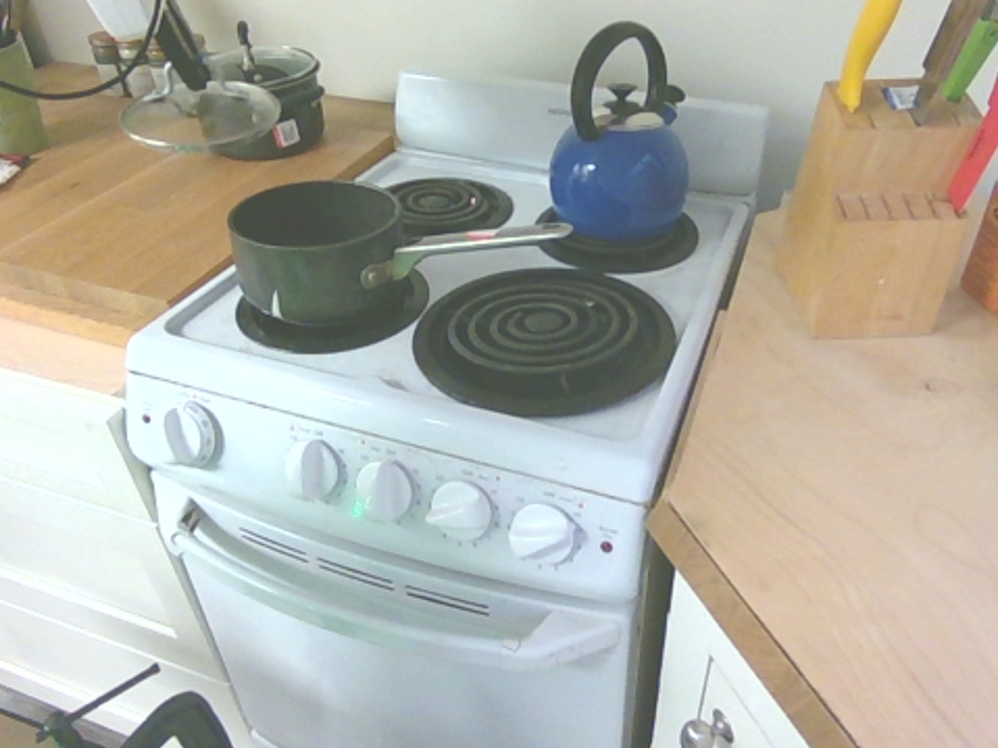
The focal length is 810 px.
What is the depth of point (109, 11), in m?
0.67
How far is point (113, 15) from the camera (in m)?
0.67
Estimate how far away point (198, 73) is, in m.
0.81
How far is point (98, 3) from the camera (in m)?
0.66
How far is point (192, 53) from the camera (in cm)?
79.9
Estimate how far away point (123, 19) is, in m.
0.67
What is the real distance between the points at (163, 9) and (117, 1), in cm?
8.8
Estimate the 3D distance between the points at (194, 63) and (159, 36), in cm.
4.1
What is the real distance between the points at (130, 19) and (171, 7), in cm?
11.0
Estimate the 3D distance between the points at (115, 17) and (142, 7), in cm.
2.4
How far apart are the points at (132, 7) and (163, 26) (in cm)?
9.5
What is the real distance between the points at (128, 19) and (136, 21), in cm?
0.6
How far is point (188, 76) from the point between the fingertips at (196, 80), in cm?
1.4
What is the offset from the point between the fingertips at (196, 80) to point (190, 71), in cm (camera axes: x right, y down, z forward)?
0.1, -0.3, -1.7
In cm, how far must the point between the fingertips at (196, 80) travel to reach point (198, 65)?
2.0
